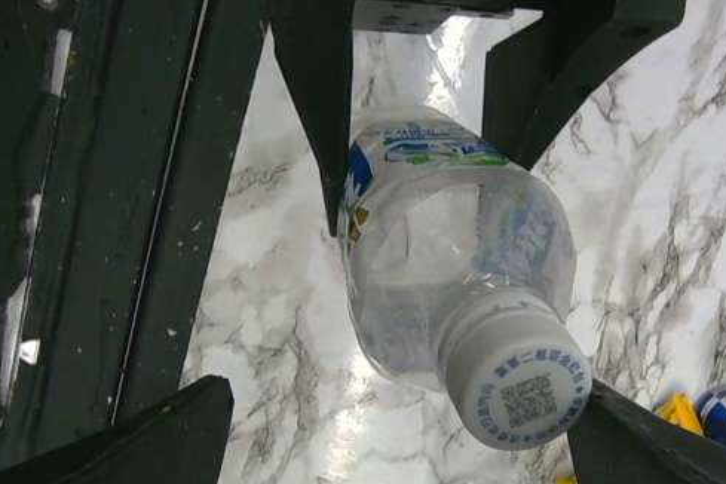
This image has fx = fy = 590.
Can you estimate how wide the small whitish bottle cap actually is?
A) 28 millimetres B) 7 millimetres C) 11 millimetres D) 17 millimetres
A
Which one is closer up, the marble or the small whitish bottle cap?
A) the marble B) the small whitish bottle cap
B
